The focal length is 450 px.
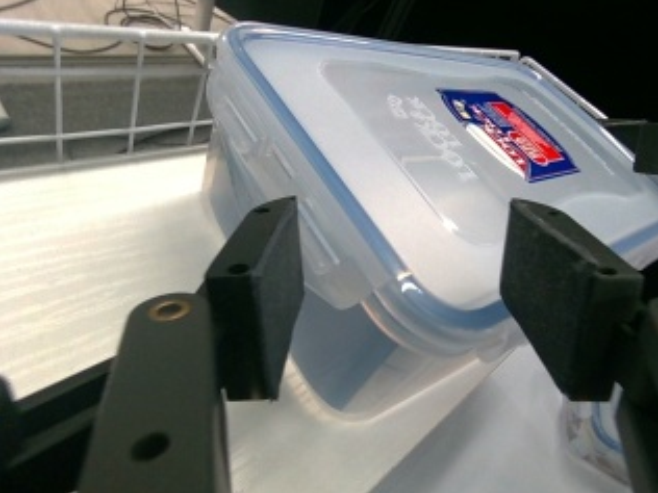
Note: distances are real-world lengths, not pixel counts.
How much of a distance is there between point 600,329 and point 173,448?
0.227 ft

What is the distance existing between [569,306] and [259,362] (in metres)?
0.057

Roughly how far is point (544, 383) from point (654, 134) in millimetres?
345

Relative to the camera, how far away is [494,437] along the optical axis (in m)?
0.401

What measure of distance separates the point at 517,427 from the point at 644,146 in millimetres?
311

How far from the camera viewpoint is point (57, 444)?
0.065 m

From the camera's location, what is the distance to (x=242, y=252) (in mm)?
86

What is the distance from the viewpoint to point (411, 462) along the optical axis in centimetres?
35.7

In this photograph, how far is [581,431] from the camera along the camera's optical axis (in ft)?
1.399

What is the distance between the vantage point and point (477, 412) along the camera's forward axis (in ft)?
1.353

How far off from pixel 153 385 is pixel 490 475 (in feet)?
1.303

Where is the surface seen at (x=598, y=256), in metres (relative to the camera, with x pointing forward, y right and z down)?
(0.077, 0.048, 0.002)

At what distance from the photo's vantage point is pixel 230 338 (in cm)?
8.2

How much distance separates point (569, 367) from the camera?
7.9 centimetres

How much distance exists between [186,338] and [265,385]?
0.022 m

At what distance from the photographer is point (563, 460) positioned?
0.411 meters

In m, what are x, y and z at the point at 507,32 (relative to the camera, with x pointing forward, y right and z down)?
(1.220, 0.500, -0.603)

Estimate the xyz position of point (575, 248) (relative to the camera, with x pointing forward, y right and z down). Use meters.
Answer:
(0.079, 0.046, 0.000)
